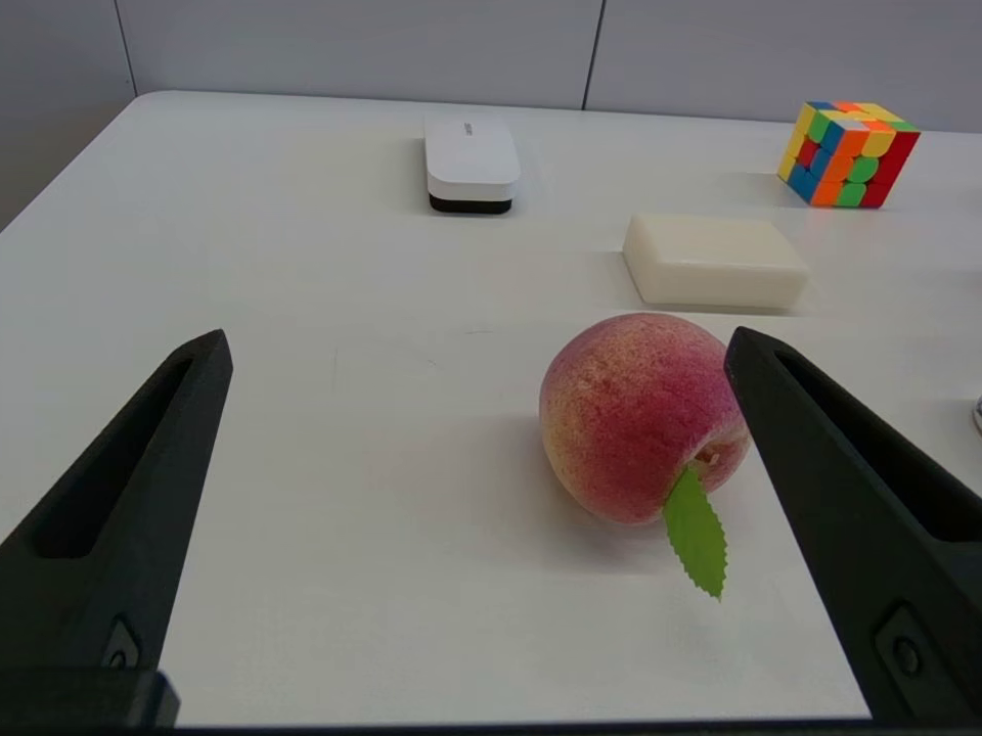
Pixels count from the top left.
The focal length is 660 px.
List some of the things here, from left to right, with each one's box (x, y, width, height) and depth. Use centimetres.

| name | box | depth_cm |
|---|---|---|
| red peach | [539, 313, 211, 211] | 21.0 |
| white soap bar | [623, 214, 186, 95] | 34.4 |
| colorful puzzle cube | [777, 101, 143, 107] | 44.3 |

